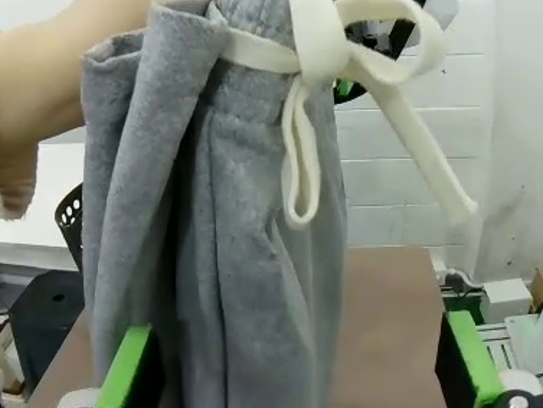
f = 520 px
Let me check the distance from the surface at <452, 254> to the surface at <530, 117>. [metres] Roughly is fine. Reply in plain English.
The surface at <452, 254> and the surface at <530, 117> sit about 0.6 m from each other.
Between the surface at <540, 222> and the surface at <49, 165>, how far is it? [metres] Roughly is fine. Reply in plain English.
distance from the surface at <49, 165> to the surface at <540, 222> is roughly 1.7 m
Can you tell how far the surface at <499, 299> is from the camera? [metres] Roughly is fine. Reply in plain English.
The range from the camera to the surface at <499, 299> is 1.6 m.
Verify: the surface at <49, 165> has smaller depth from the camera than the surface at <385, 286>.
No
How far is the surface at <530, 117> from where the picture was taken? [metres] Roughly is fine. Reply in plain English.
The camera is separated from the surface at <530, 117> by 1.6 m.
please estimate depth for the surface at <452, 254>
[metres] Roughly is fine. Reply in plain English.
The surface at <452, 254> has a depth from the camera of 2.0 m.
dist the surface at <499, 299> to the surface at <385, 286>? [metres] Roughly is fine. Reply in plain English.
Going straight from the surface at <499, 299> to the surface at <385, 286> covers 0.9 m.
